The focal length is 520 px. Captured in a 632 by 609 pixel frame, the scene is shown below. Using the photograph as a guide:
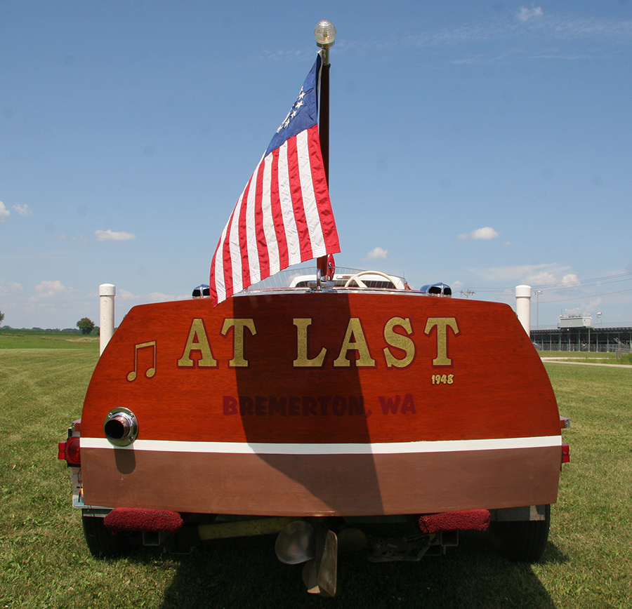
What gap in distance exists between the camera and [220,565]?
12.9ft

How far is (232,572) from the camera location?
150 inches

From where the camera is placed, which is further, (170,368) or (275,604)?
(275,604)

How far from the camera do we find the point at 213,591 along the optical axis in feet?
11.6

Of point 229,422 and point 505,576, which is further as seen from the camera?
point 505,576

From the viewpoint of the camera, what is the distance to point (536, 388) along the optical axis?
2814 millimetres

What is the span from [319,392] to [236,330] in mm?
532

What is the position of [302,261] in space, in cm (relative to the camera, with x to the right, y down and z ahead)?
(-7, -22, 271)

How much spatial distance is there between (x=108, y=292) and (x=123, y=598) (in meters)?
2.07

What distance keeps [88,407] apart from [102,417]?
94mm

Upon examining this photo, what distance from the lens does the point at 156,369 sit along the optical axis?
9.04 feet

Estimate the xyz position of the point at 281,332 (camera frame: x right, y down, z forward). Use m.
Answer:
(-0.17, 0.14, 2.67)

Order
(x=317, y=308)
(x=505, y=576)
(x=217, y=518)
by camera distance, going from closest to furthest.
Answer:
(x=317, y=308) → (x=217, y=518) → (x=505, y=576)

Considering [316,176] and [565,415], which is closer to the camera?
[316,176]

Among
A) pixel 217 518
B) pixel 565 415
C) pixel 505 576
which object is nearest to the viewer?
pixel 217 518

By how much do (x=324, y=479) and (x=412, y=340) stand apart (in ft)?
2.76

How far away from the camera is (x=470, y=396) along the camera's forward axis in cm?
274

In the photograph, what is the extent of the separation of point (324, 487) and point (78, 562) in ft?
7.98

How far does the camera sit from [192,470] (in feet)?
8.93

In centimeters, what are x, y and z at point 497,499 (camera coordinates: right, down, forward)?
(96, 103, 278)

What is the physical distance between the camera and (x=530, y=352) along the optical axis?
281 cm

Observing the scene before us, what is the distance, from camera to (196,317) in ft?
9.03

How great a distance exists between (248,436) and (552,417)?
163 centimetres
